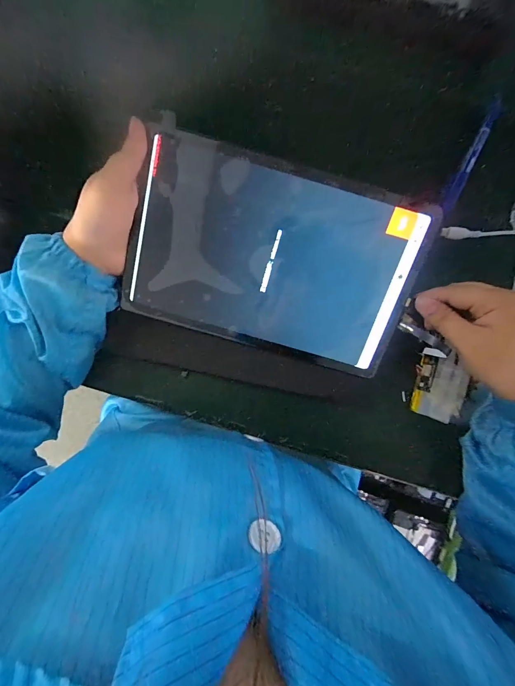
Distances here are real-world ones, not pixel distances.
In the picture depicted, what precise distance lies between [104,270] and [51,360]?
0.086 metres

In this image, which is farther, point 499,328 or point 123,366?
point 123,366

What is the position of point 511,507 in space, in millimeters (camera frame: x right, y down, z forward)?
(203, 132, 248)

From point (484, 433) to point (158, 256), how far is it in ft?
1.036

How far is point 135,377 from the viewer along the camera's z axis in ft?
1.020

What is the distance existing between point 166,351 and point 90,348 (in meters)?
0.066

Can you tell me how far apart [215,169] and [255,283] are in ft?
0.308

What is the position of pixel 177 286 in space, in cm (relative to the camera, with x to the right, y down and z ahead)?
(-7.1, -5.0, 27.4)

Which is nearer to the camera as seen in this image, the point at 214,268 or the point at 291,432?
the point at 214,268

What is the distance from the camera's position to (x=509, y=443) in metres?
0.241

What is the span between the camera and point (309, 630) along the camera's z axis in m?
0.148

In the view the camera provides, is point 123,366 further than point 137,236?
Yes

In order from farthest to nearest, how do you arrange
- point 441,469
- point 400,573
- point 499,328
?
point 441,469
point 499,328
point 400,573

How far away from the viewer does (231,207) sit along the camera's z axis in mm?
250

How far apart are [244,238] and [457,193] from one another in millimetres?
223

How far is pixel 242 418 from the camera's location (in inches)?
12.11

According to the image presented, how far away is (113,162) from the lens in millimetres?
235

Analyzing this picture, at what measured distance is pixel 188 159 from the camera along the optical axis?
0.794 ft

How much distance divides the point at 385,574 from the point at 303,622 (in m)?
0.071

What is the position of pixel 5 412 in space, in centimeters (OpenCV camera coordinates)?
(-20.7, 5.7, 25.4)

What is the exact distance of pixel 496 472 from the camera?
24.8cm

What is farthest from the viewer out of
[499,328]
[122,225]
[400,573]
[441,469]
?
[441,469]

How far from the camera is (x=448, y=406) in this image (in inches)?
11.94
